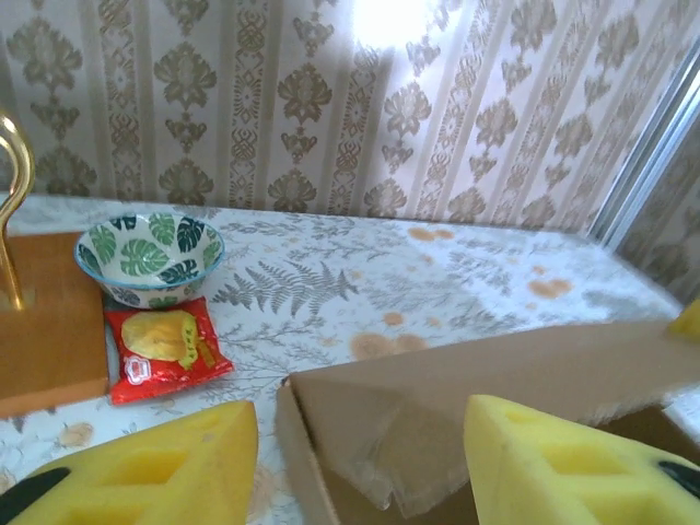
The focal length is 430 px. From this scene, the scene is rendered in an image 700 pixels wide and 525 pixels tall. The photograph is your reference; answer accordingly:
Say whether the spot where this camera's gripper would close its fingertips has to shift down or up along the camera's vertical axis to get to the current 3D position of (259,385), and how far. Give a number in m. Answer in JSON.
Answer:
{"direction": "down", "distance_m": 0.064}

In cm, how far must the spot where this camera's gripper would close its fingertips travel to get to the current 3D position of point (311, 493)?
17.7

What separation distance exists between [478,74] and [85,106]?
49.2 cm

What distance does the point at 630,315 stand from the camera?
1.809ft

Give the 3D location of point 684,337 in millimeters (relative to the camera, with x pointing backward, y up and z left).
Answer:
(-203, -36, -159)

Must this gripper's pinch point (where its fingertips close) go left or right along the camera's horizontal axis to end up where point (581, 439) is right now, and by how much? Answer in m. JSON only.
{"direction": "right", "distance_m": 0.036}

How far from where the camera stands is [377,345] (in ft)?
1.346

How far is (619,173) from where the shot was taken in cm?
72.1

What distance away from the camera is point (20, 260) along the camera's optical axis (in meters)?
0.382

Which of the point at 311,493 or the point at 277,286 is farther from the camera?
the point at 277,286

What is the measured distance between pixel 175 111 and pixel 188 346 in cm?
31.2

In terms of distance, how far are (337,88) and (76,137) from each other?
0.322 meters

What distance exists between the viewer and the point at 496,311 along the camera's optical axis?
499 millimetres

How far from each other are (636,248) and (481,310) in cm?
41.7

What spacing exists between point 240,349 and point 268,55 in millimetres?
347

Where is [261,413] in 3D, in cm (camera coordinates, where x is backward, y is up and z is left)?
(-32.2, -11.4, 7.0)

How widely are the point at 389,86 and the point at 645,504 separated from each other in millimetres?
563

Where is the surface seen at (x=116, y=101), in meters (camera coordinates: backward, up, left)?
(-0.493, 0.189, 0.277)

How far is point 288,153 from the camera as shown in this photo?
575 mm

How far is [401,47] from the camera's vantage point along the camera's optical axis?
53.1 cm

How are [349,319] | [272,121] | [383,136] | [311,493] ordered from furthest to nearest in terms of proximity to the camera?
[383,136] → [272,121] → [349,319] → [311,493]

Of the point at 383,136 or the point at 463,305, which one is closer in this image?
the point at 463,305

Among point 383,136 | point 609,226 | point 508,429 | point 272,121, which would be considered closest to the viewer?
point 508,429

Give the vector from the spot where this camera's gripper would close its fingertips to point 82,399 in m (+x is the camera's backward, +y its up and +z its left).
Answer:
(-0.206, -0.063, 0.195)

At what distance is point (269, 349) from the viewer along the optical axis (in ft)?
1.243

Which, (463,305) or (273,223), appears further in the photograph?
(273,223)

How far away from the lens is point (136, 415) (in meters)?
0.300
